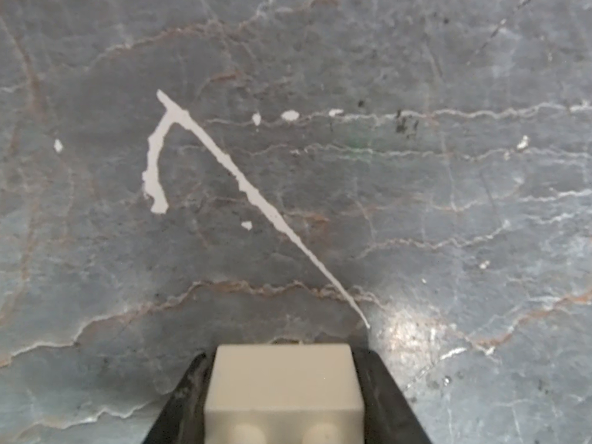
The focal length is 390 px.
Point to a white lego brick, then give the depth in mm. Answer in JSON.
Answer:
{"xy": [286, 420], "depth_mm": 82}

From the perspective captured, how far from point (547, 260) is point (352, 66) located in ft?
0.21

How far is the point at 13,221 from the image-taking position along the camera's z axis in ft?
0.29

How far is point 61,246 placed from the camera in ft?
0.29

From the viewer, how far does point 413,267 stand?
0.10 meters

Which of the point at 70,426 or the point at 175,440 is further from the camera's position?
the point at 70,426

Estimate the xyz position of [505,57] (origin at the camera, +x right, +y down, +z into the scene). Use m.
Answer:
(0.045, -0.033, 0.081)

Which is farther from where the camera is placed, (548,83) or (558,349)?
(558,349)

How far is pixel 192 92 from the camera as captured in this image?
80mm

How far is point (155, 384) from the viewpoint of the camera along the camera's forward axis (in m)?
0.10

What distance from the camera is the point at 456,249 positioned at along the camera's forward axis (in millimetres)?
94

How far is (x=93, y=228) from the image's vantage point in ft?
0.29

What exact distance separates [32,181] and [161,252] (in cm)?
3.2

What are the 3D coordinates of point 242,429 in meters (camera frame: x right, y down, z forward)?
(-0.010, 0.036, 0.082)

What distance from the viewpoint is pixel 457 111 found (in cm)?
8.4

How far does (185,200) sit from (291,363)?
0.134 ft

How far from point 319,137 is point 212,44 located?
29 mm
